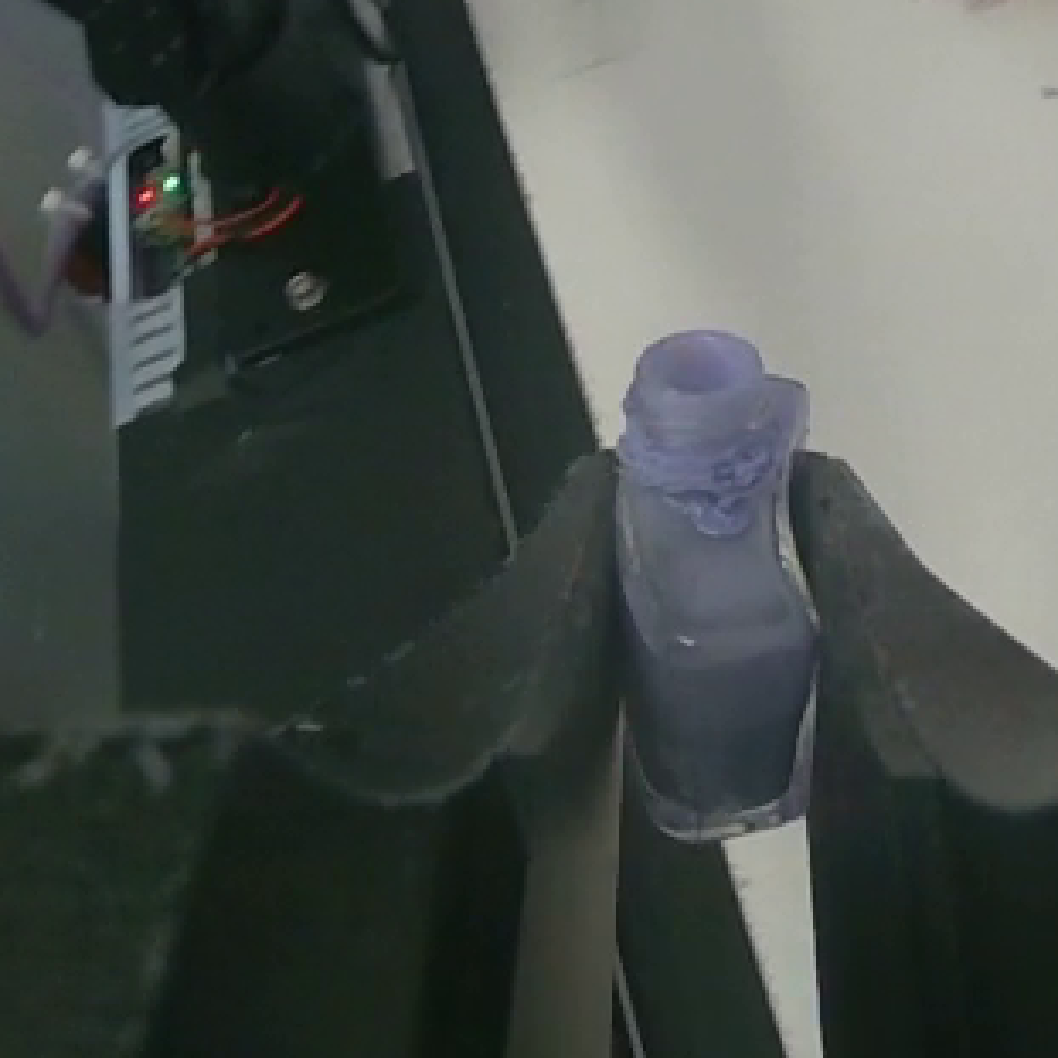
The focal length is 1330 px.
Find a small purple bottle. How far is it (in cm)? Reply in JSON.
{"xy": [716, 597], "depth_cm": 11.0}
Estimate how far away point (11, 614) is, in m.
0.438
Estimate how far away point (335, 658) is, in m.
0.399
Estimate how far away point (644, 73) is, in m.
0.521
